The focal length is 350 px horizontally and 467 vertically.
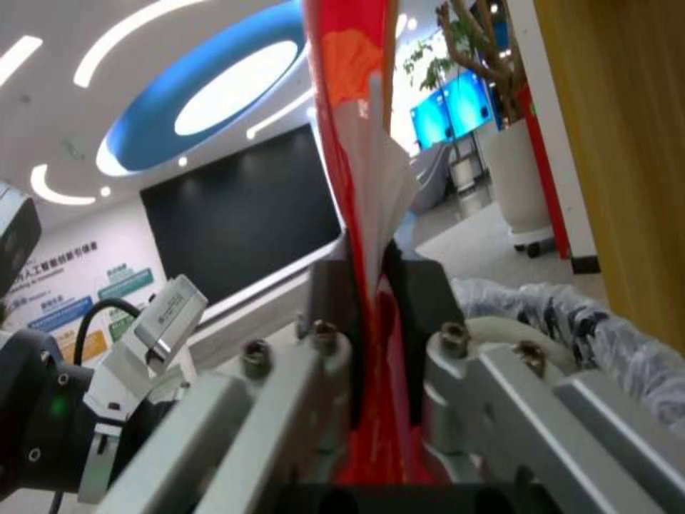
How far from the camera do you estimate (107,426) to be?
189mm

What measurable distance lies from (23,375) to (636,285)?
2.343ft

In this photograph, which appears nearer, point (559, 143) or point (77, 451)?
point (77, 451)

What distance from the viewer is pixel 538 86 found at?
1125 mm

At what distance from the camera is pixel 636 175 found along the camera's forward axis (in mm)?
530

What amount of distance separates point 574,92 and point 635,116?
135mm

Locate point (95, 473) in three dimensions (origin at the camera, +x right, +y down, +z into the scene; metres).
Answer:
(-0.134, 0.088, 0.186)

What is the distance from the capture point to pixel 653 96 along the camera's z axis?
547 millimetres

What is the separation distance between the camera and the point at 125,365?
8.07 inches

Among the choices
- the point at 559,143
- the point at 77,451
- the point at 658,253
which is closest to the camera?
the point at 77,451

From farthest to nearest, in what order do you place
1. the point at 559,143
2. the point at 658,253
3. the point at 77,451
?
the point at 559,143
the point at 658,253
the point at 77,451

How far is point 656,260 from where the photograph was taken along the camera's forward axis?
546mm

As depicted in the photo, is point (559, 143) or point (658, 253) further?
point (559, 143)

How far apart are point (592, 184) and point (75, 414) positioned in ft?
2.005

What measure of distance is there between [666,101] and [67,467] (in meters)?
0.815

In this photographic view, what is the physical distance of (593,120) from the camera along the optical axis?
49.8 centimetres

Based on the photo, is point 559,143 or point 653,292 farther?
point 559,143

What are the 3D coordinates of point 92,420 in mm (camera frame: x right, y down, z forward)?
(-139, 68, 190)

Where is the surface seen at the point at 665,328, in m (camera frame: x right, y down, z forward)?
(0.520, 0.089, 0.556)

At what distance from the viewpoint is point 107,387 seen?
19.6cm

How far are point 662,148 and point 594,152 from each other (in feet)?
0.525

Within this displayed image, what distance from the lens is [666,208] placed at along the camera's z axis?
1.816 ft

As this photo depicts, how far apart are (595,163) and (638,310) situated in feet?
0.657
